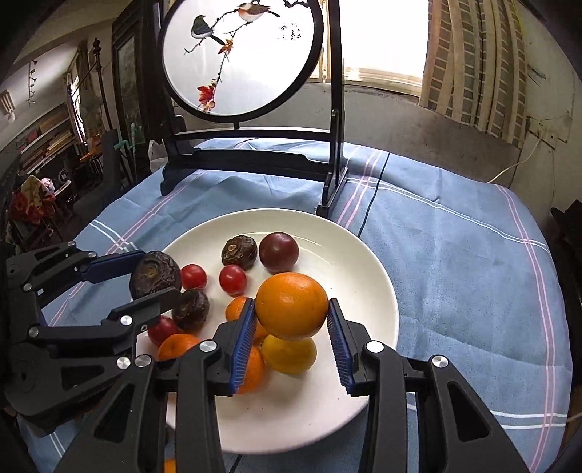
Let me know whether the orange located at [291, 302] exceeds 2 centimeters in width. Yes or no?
yes

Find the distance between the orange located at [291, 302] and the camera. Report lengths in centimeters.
10.5 centimeters

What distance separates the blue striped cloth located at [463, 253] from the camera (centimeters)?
24.4 centimeters

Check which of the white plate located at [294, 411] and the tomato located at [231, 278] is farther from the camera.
the tomato

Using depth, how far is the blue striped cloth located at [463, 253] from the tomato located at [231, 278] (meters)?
0.299 meters

